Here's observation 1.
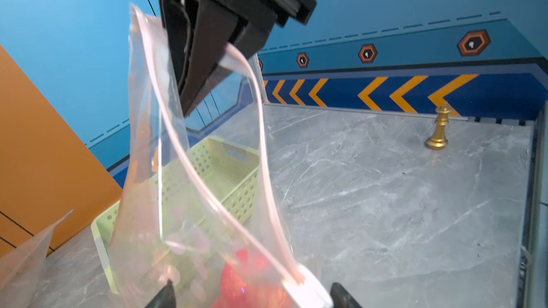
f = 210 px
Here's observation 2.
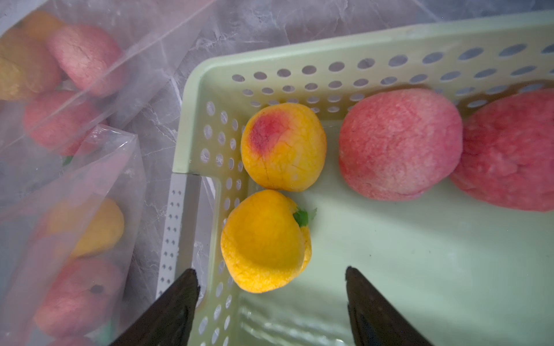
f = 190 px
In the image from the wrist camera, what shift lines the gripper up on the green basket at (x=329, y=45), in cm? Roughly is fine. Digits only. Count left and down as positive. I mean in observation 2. (-3, -10)
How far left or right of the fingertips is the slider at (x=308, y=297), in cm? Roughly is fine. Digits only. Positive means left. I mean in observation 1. -2
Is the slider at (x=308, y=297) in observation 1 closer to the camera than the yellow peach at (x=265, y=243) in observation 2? yes
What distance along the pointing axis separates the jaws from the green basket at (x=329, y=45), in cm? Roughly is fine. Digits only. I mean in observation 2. 5
